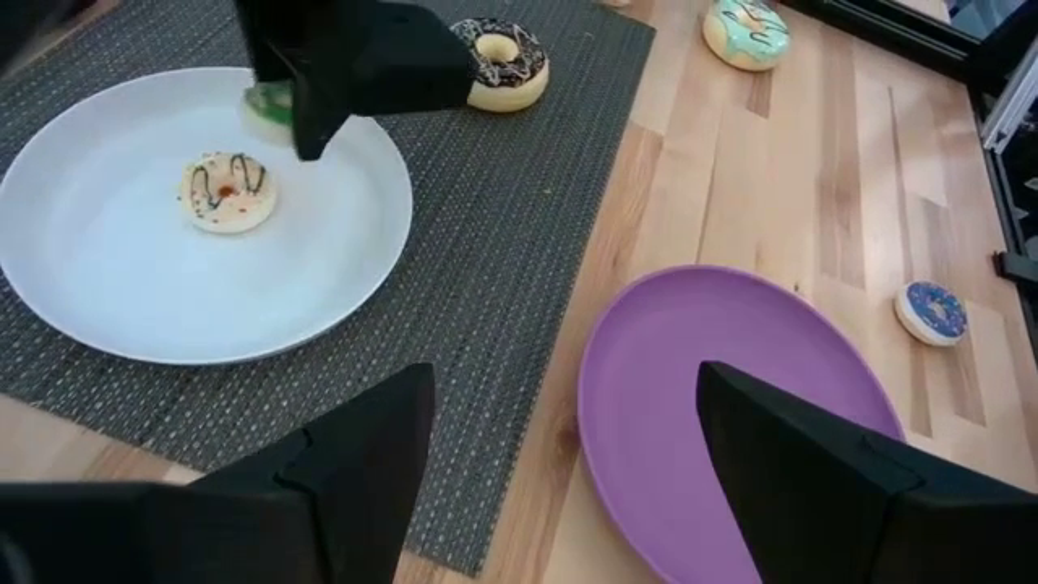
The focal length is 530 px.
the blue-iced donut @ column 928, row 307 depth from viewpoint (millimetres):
371
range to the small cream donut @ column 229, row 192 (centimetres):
27.6
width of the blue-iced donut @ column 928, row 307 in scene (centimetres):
5.1
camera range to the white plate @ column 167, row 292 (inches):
10.3
